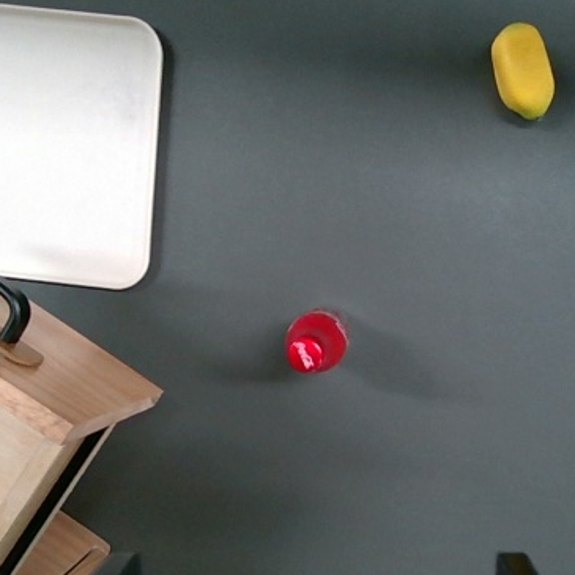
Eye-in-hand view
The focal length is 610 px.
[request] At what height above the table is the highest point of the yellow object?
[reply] About 4.0 centimeters
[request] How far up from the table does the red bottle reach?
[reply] About 18.3 centimeters
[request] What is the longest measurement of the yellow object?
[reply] About 8.9 centimeters
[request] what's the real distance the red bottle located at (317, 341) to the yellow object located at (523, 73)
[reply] About 32.9 centimeters
